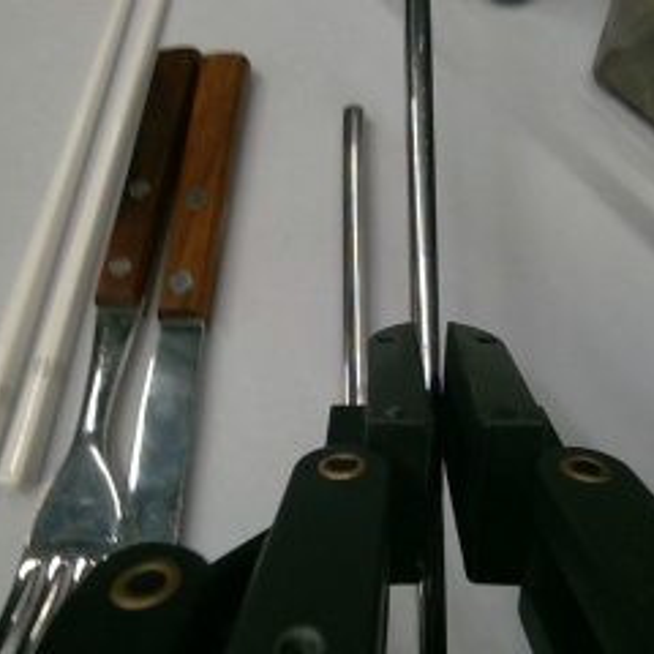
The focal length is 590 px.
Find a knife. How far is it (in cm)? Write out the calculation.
Pixel: (164, 437)
Edges: (162, 293), (211, 301)
Apparent size = √((211 - 162)² + (301 - 293)²) = 50 px
Actual size ≈ 1.3 cm
Distance = focal length · actual size / apparent size = 590 · 1.3 / 50 = 15.3 cm
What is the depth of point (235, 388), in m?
0.153
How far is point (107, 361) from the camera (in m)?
0.155
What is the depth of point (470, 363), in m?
0.084
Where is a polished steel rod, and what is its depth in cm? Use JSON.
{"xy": [352, 115], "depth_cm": 18.8}
